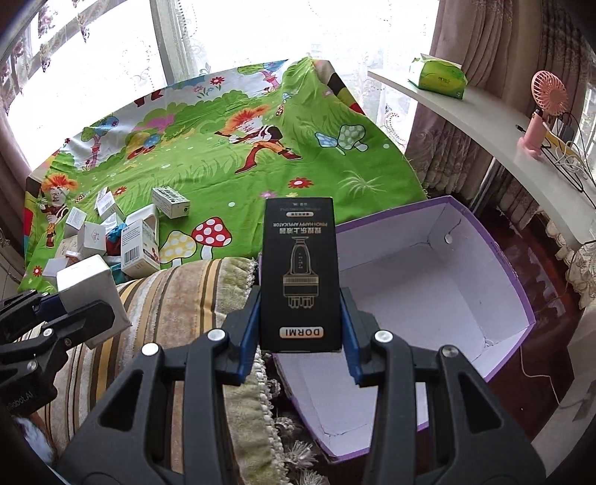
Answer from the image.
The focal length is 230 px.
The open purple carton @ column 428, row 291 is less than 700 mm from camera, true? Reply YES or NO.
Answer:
YES.
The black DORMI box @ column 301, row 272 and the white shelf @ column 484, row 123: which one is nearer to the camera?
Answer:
The black DORMI box.
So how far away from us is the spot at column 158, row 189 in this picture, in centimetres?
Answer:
Roughly 30.7 cm.
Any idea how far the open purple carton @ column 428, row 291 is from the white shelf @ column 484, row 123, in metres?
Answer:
Roughly 0.356 m.
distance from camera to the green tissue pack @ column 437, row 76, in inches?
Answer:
Roughly 14.7 in.
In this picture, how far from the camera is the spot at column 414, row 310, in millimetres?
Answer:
Roughly 304 mm.
